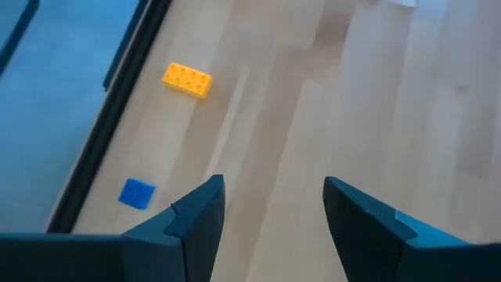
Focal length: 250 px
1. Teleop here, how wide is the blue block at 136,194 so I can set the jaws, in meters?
0.037
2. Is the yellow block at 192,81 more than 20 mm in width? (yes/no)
yes
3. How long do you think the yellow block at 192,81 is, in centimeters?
6.7
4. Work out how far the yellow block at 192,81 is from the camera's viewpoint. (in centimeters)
36.6
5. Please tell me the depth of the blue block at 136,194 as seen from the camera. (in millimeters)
330
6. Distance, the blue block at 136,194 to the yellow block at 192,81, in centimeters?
17.3
